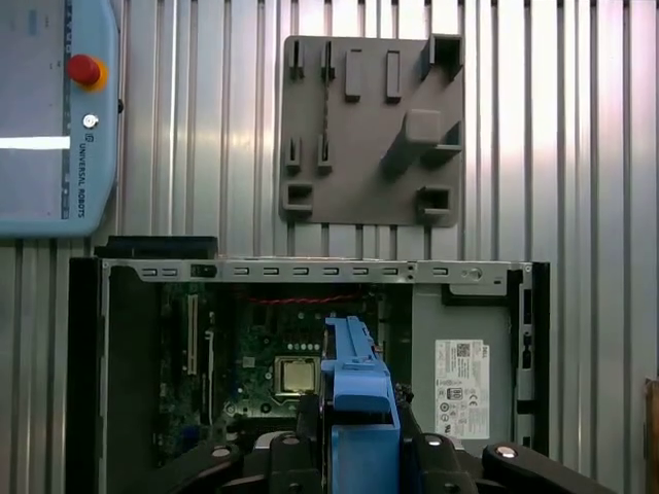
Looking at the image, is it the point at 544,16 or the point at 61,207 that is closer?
the point at 61,207

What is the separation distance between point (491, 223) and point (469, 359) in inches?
8.44

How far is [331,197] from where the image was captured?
18.40 inches

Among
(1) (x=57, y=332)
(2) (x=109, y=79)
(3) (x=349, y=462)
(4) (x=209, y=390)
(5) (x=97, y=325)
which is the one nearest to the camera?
(3) (x=349, y=462)

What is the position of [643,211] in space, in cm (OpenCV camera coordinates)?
(37.2, -4.9, 47.6)

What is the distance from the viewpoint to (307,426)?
0.127 metres

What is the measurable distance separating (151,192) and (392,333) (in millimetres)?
313

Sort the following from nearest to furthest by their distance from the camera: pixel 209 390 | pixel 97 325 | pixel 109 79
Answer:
pixel 97 325 → pixel 209 390 → pixel 109 79

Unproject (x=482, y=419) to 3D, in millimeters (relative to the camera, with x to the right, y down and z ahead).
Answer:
(120, 130, 315)

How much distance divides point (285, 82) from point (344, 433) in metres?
0.426

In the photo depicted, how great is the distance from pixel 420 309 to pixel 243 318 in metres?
0.219

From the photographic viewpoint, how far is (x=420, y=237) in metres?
0.474

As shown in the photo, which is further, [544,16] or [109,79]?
[544,16]

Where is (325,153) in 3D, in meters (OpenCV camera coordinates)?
(-0.002, -0.108, 0.448)

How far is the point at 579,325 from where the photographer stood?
1.556ft

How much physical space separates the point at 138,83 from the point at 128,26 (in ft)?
0.232

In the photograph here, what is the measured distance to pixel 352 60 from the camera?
18.10 inches

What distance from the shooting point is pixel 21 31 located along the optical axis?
439mm

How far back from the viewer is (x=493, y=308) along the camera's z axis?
316mm

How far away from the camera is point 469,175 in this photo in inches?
18.79

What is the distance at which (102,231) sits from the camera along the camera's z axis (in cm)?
46.6

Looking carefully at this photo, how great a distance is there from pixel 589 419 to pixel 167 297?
0.507 m
